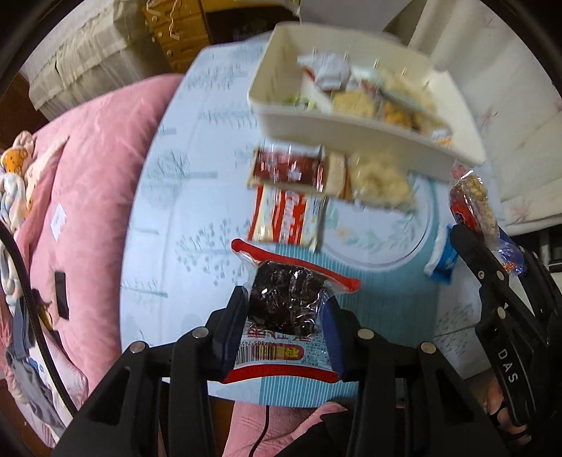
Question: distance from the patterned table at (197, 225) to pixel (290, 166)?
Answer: It's about 13 cm.

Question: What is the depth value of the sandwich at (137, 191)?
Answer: There isn't a sandwich in this view.

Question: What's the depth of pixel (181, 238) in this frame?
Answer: Its depth is about 26 cm.

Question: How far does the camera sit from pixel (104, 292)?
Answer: That's 39 cm.

